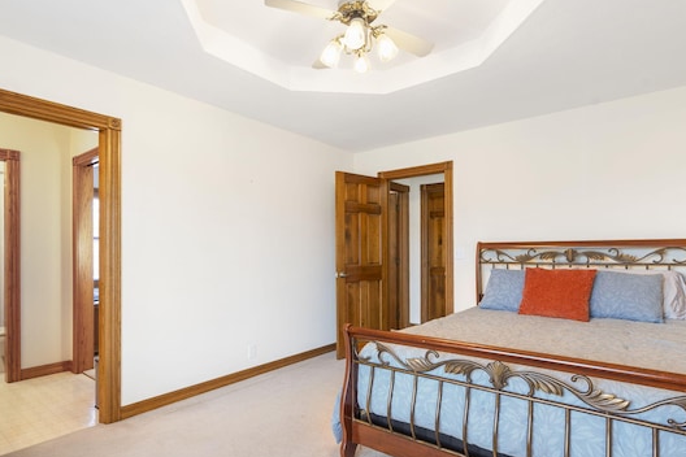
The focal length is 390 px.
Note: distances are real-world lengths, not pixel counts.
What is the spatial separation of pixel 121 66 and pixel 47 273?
2265 millimetres

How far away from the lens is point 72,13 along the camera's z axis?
2064 mm

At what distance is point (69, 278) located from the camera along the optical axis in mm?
3843

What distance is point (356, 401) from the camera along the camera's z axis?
210 centimetres

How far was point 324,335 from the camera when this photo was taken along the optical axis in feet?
14.3

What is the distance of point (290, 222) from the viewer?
407 centimetres

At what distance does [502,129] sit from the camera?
150 inches

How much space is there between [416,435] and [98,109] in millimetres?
2800

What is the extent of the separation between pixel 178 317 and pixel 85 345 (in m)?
1.43

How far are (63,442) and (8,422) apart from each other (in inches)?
25.1

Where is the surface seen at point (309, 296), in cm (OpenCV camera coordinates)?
(-36, 74, 424)

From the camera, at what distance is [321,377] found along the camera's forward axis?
3.54 m

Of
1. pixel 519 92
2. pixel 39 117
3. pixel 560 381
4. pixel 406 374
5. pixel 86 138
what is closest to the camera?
pixel 560 381

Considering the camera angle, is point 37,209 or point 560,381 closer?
point 560,381

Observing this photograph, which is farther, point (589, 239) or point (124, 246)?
point (589, 239)

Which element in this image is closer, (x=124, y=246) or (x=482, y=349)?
(x=482, y=349)

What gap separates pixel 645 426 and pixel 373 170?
3808 millimetres

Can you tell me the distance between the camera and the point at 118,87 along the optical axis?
9.11 ft

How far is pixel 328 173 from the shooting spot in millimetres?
4579

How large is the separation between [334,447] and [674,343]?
6.31 feet

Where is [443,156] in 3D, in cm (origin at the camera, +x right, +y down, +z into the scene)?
(106, -76, 420)

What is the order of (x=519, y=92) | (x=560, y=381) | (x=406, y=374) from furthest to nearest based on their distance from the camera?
(x=519, y=92)
(x=406, y=374)
(x=560, y=381)

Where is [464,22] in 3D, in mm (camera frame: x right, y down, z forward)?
(729, -1232, 2415)
